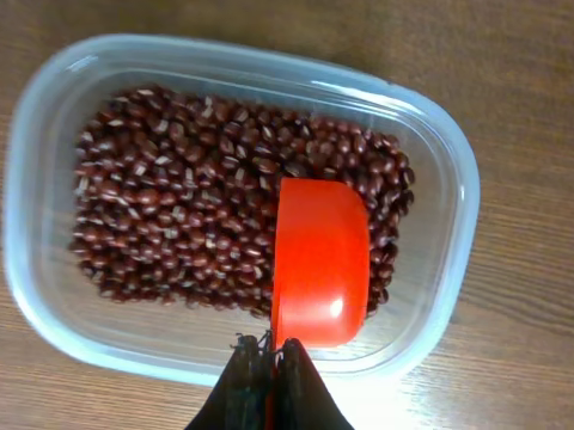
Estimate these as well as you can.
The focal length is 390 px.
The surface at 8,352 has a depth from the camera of 21 cm.
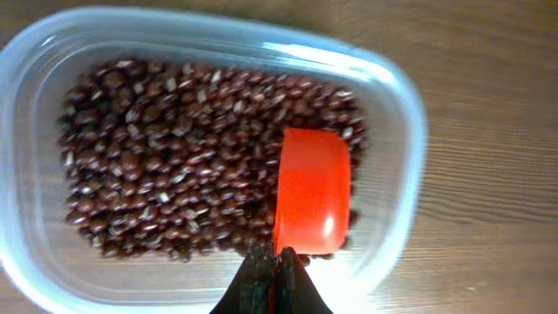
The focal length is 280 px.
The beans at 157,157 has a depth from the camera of 12 cm.
